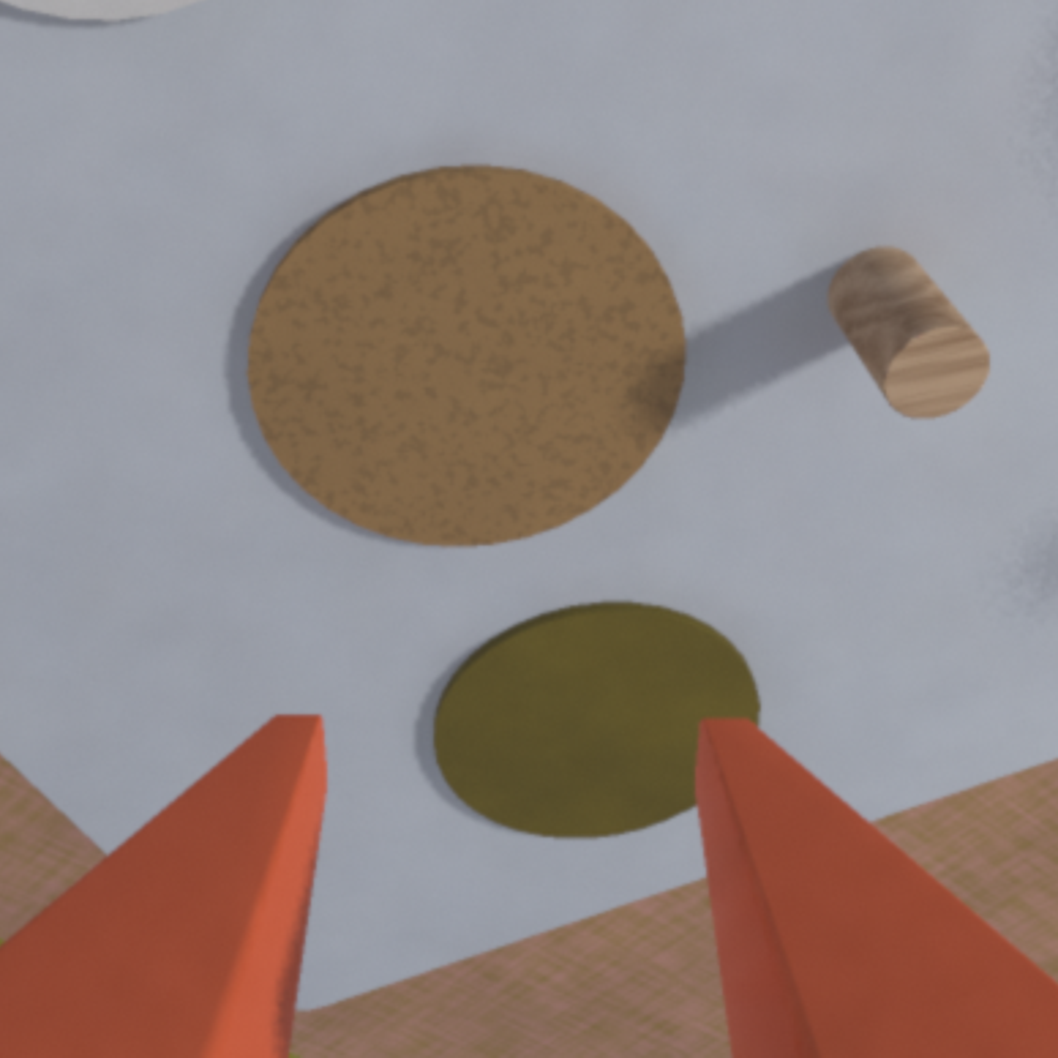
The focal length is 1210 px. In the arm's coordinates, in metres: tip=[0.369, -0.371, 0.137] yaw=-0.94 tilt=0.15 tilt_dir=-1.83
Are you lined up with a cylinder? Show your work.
Cylinder: at (906, 334)
Going straight down, the gripper lands at: (453, 257)
Error right in the image ~ 0.092 m
Error up in the image ~ -0.006 m
Image right, in the arm's axes = (cos(yaw), sin(yaw)) = (cos(-0.94), sin(-0.94)) = (0.590, -0.808)
Image up, in the arm's axes = (-sin(yaw), cos(yaw)) = (0.808, 0.590)
Move = error right * image right + error up * image up = 0.092 * (0.590, -0.808) + (-0.006) * (0.808, 0.590) = (0.049, -0.078) m
Target = tip + move = (0.369, -0.371) + (0.049, -0.078) = (0.418, -0.449) m
Distance to move = sqrt(0.049**2 + (-0.078)**2) = 0.092 m
Lined up (within 0.02 m)? 0.092 >= 0.02, so no
